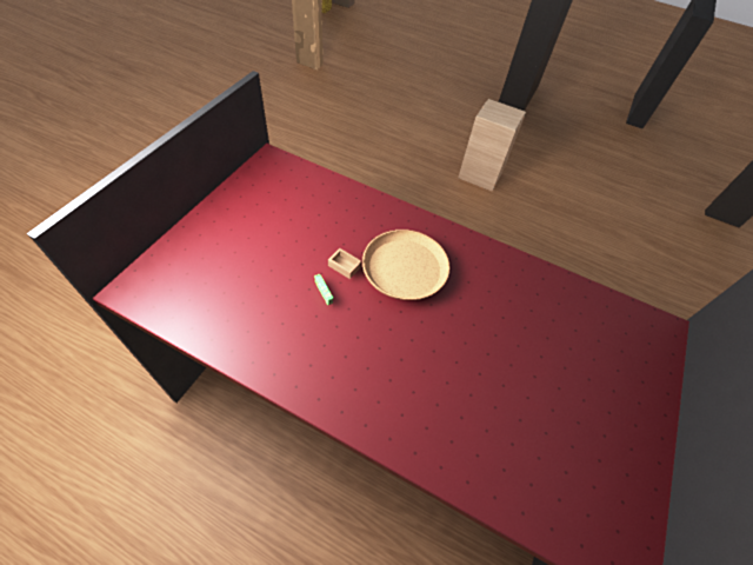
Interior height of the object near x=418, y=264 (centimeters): 2.1
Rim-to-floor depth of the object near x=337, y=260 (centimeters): 2.1
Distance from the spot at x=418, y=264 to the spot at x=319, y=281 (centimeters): 26.9
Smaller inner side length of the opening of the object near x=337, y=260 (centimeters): 3.8
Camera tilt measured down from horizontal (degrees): 55
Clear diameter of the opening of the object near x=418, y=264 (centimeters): 22.1
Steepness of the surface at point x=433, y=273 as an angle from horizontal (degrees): 1
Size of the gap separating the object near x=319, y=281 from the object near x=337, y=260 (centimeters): 4.9
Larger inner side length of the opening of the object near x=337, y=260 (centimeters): 6.0
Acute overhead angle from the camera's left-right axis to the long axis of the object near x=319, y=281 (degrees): 62
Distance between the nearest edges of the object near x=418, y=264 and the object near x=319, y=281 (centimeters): 10.4
